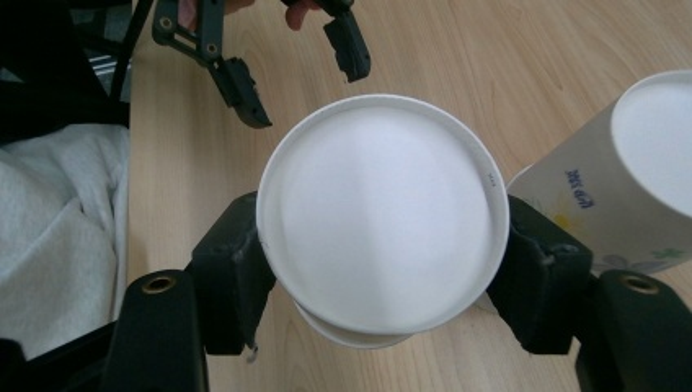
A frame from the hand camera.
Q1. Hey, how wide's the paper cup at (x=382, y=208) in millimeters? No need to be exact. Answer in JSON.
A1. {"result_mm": 50}

